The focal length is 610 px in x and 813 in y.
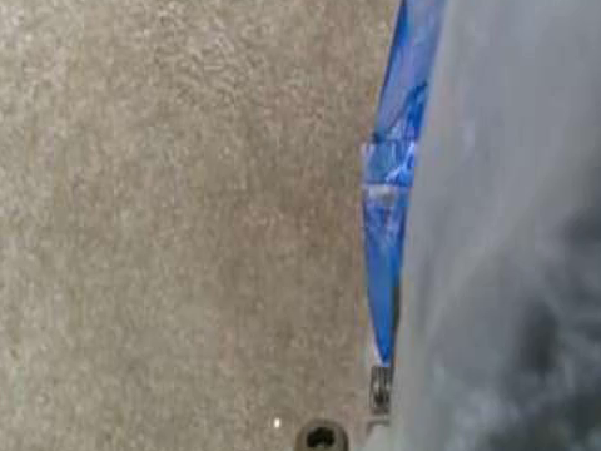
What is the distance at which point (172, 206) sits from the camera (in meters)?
0.30

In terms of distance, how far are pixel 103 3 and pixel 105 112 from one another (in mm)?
39

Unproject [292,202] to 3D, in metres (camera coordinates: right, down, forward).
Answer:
(-0.002, -0.008, 0.300)

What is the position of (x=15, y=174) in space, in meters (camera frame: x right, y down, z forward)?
(-0.127, -0.017, 0.306)

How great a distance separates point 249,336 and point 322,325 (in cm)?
3.4

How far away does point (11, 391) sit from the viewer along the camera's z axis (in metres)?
0.30

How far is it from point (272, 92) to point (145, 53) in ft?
0.20

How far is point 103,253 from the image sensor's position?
0.30 metres

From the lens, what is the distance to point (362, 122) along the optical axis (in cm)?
30.0

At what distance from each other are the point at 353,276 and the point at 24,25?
175mm

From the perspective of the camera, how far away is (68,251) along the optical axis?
0.993 ft

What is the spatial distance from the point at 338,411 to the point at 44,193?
155mm

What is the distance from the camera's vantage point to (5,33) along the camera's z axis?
311mm

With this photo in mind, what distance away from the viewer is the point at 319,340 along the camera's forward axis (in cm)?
29.5

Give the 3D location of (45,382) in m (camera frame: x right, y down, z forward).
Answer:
(-0.113, 0.054, 0.299)

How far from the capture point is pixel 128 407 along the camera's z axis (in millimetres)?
297

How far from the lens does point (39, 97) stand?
0.31 meters

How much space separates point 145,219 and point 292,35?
0.10 meters
